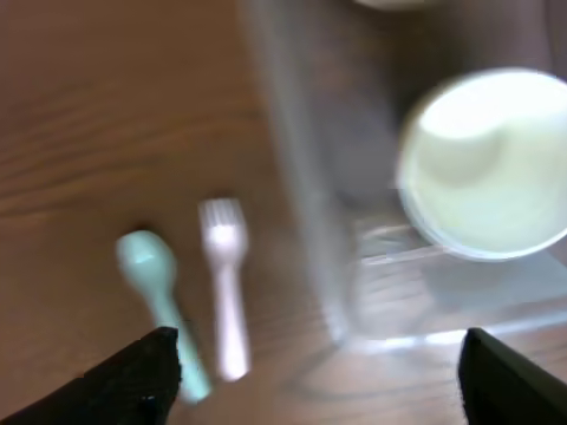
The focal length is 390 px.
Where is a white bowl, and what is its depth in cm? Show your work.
Pixel: (521, 124)
Edges: (502, 69), (502, 259)
Apparent size = 259 − 69 = 190 px
Real size ≈ 7.6 cm
Distance from the camera = focal length × real size / apparent size = 390 × 7.6 / 190 = 15.6 cm
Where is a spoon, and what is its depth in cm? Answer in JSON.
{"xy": [143, 253], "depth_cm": 30.4}
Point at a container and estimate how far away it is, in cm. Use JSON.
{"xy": [351, 59], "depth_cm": 26.6}
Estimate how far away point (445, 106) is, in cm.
14.5
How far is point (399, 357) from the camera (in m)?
0.32
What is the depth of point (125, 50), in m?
0.28
